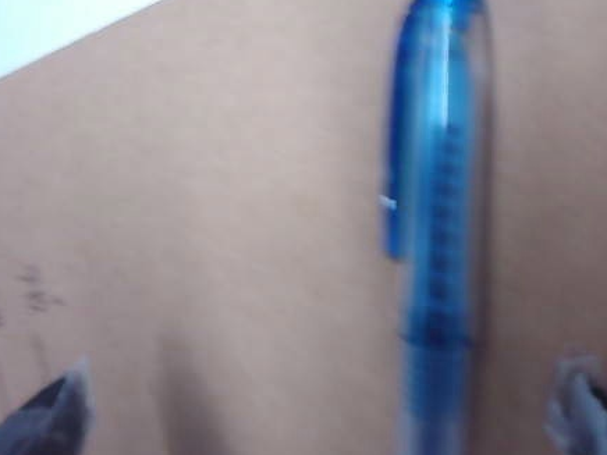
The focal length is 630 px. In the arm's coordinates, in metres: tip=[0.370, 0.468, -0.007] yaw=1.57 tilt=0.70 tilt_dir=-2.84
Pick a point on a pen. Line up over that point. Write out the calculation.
Pen: pixel (440, 224)
Where the gripper would land: (363, 343)
Offset right in the image ≈ 0.016 m
Offset up in the image ≈ 0.024 m
Image right, in the arm's axes = (cos(yaw), sin(yaw)) = (cos(1.57), sin(1.57)) = (0.001, 1.000)
Image up, in the arm's axes = (-sin(yaw), cos(yaw)) = (-1.000, 0.001)
Move = offset right · image right + offset up · image up = 0.016 · (0.001, 1.000) + 0.024 · (-1.000, 0.001) = (-0.024, 0.016) m
Target = tip + move = (0.370, 0.468) + (-0.024, 0.016) = (0.346, 0.484) m
Distance to move = √((-0.024)² + 0.016²) = 0.029 m
Lined up before the move (within 0.02 m)? 0.029 ≥ 0.02, so no
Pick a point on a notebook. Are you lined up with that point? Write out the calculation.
Notebook: pixel (198, 224)
Where the gripper would land: (363, 343)
Offset right in the image ≈ -0.037 m
Offset up in the image ≈ 0.022 m
Image right, in the arm's axes = (cos(yaw), sin(yaw)) = (cos(1.57), sin(1.57)) = (0.001, 1.000)
Image up, in the arm's axes = (-sin(yaw), cos(yaw)) = (-1.000, 0.001)
Move = offset right · image right + offset up · image up = -0.037 · (0.001, 1.000) + 0.022 · (-1.000, 0.001) = (-0.022, -0.037) m
Target = tip + move = (0.370, 0.468) + (-0.022, -0.037) = (0.348, 0.431) m
Distance to move = √((-0.022)² + (-0.037)²) = 0.043 m
Lined up (within 0.02 m)? 0.043 ≥ 0.02, so no
